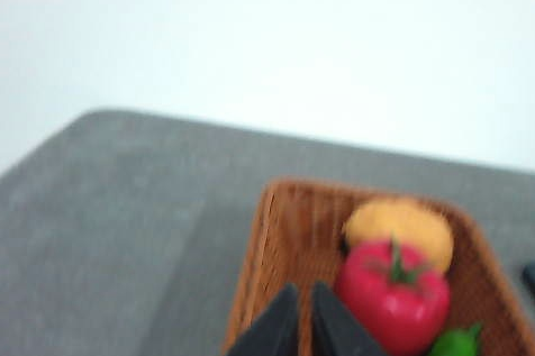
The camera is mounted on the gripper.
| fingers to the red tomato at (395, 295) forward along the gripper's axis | 17.5 centimetres |
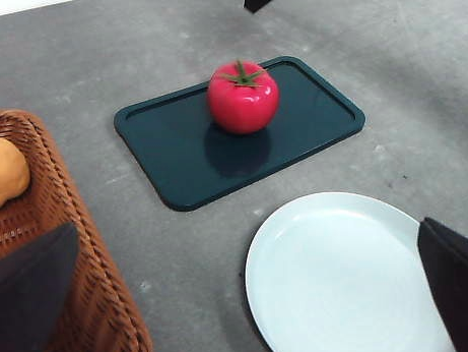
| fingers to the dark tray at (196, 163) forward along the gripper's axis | 33.7 centimetres |
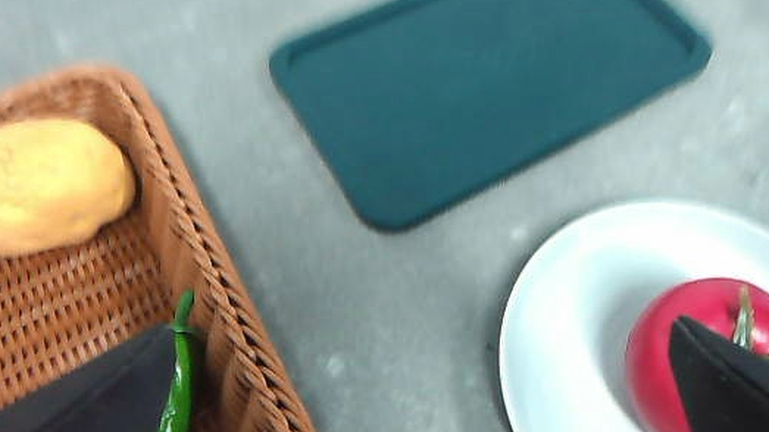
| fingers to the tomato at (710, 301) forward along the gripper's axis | 15.8 centimetres |
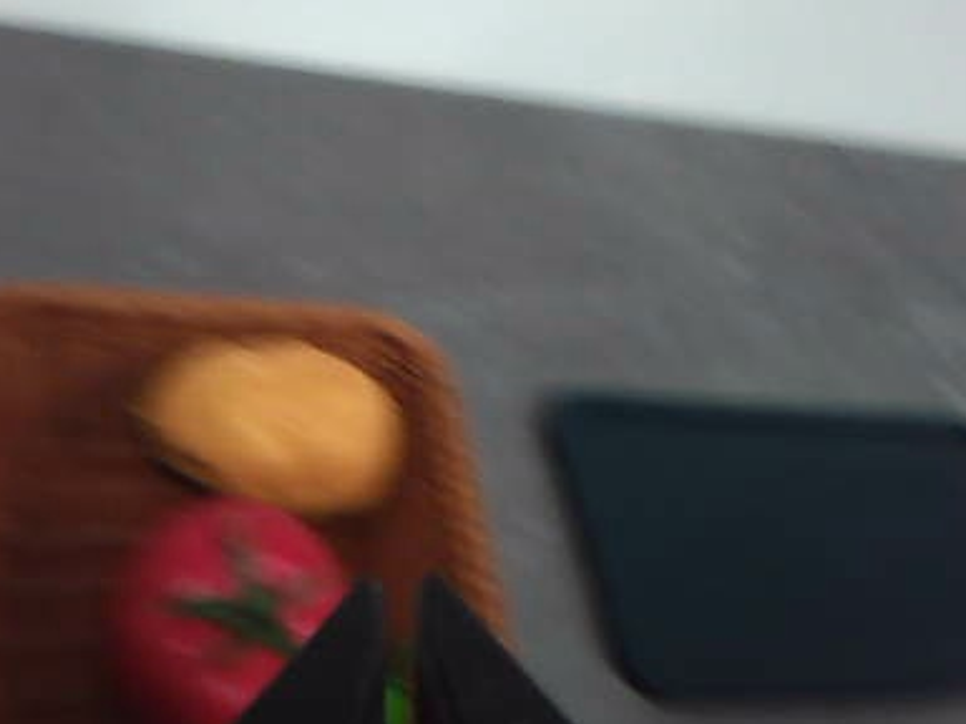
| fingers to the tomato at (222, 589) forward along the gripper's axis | 19.2 centimetres |
